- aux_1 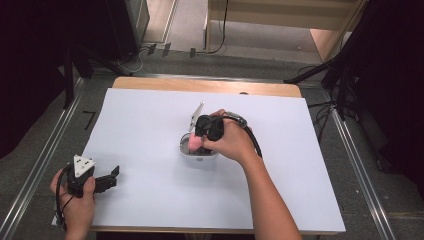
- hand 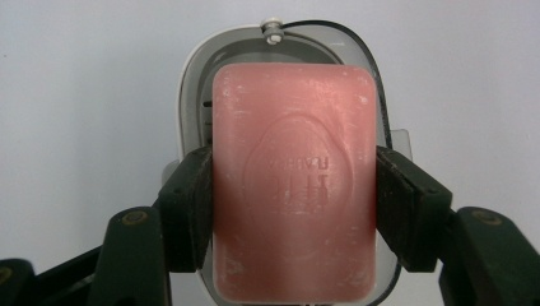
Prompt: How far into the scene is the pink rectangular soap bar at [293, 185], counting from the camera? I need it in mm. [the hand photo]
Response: 82 mm

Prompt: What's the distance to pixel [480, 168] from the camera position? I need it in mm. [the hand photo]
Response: 168 mm

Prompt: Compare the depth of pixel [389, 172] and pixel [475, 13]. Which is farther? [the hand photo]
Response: pixel [475, 13]

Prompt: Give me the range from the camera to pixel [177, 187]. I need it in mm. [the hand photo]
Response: 68 mm

